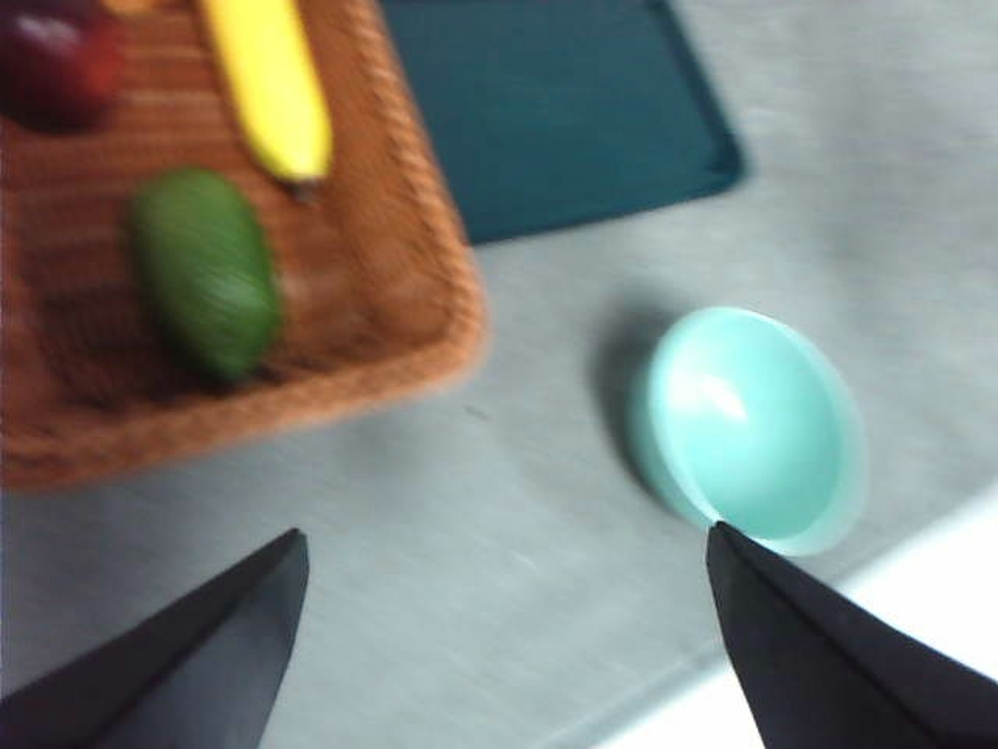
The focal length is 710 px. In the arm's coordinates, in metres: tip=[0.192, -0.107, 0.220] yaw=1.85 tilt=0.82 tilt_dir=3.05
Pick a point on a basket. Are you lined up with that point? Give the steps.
Basket: at (357, 367)
Spot straight below the gripper: (340, 622)
Error right in the image ~ -0.010 m (measured in the arm's xy plane; from this camera angle, the point appears right of the landing spot)
Error up in the image ~ 0.093 m
Image right, in the arm's axes = (cos(yaw), sin(yaw)) = (cos(1.85), sin(1.85)) = (-0.276, 0.961)
Image up, in the arm's axes = (-sin(yaw), cos(yaw)) = (-0.961, -0.276)
Move = error right * image right + error up * image up = -0.010 * (-0.276, 0.961) + 0.093 * (-0.961, -0.276) = (-0.087, -0.035) m
Goal = tip + move = (0.192, -0.107) + (-0.087, -0.035) = (0.105, -0.142) m
Length of the move = sqrt((-0.087)**2 + (-0.035)**2) = 0.094 m
Lined up (within 0.02 m)? 0.094 >= 0.02, so no
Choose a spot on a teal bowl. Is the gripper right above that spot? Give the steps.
Teal bowl: at (749, 431)
Spot straight below the gripper: (340, 622)
Error right in the image ~ 0.221 m
Error up in the image ~ 0.106 m
Image right, in the arm's axes = (cos(yaw), sin(yaw)) = (cos(1.85), sin(1.85)) = (-0.276, 0.961)
Image up, in the arm's axes = (-sin(yaw), cos(yaw)) = (-0.961, -0.276)
Move = error right * image right + error up * image up = 0.221 * (-0.276, 0.961) + 0.106 * (-0.961, -0.276) = (-0.163, 0.183) m
Goal = tip + move = (0.192, -0.107) + (-0.163, 0.183) = (0.029, 0.076) m
Length of the move = sqrt((-0.163)**2 + 0.183**2) = 0.245 m
Lined up (within 0.02 m)? 0.245 >= 0.02, so no
